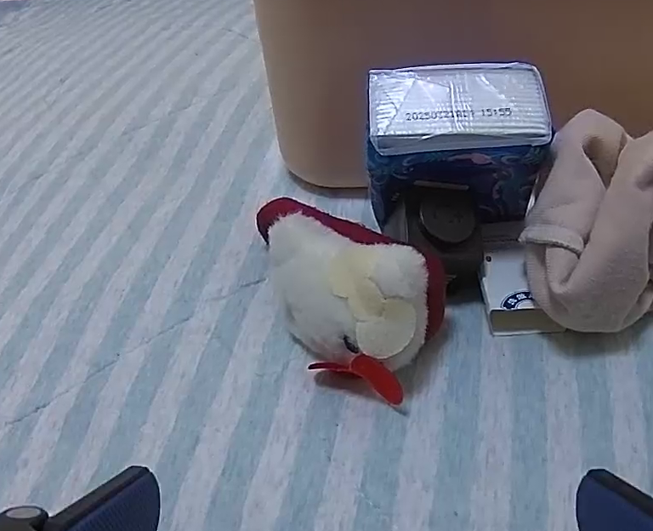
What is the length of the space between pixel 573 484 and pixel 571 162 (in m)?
0.115

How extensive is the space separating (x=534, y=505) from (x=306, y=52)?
0.678 feet

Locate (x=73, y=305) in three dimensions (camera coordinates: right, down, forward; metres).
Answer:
(-0.117, 0.017, 0.278)

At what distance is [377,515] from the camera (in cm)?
18.8

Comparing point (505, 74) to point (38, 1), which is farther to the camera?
point (38, 1)

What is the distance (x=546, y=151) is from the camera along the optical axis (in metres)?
0.224

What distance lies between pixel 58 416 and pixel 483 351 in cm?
16.9

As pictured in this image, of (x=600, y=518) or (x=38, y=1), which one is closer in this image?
(x=600, y=518)

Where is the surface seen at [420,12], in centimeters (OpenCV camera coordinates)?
(3.8, -10.8, 25.2)

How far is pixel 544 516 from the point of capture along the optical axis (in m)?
0.180

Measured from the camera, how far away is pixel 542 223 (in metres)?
0.221

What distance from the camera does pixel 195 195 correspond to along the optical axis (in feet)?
1.109

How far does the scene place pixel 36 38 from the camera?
24.14 inches

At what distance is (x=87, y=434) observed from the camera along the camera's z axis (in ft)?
0.731

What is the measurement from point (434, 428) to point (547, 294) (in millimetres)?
63

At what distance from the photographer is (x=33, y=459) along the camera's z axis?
0.215m

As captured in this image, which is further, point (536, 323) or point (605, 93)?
point (605, 93)
